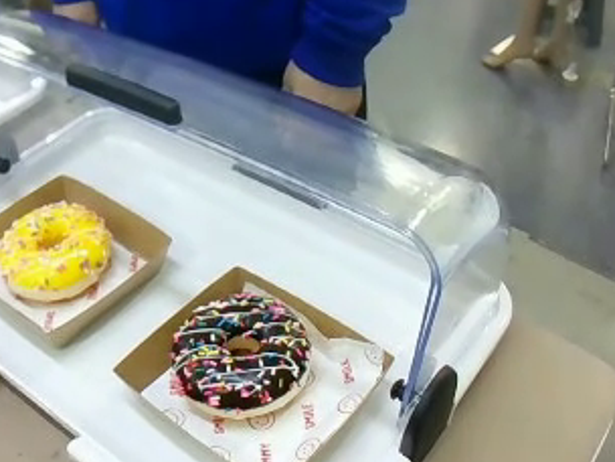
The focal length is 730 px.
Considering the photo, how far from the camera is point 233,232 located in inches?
24.21

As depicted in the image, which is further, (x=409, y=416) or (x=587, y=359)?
(x=587, y=359)

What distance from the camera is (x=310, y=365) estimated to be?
1.591ft

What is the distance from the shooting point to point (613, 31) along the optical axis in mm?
2922

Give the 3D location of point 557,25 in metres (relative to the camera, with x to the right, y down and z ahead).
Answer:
(0.956, -0.766, 2.584)

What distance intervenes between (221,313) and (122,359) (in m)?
0.08

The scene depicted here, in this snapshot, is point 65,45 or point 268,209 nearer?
point 65,45

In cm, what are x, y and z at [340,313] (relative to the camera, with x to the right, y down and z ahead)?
(2.6, 6.1, 55.0)

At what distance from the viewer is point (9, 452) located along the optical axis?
454 mm

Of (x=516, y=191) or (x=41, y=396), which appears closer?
(x=41, y=396)

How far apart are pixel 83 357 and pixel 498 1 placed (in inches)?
121.42

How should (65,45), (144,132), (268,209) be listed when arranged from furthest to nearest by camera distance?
(144,132) → (268,209) → (65,45)

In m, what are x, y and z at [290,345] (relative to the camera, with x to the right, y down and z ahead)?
(-0.011, 0.076, 0.487)

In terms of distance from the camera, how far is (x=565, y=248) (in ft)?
6.39

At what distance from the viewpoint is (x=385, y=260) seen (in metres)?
0.59

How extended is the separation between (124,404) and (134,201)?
218mm

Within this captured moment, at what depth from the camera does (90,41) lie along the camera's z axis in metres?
0.51

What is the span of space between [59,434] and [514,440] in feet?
1.04

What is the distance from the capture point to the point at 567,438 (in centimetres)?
48.5

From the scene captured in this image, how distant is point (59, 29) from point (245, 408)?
31.7cm

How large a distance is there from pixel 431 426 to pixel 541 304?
4.573 feet

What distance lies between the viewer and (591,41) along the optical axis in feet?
9.14

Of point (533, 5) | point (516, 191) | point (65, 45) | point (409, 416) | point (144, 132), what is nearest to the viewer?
point (409, 416)
